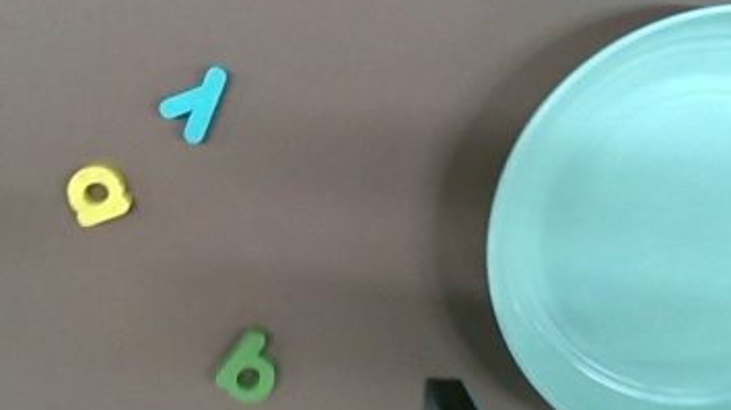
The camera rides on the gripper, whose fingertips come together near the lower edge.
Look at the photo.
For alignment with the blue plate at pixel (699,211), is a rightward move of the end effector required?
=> Yep.
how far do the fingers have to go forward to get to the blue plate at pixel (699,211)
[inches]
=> 7.0 inches.
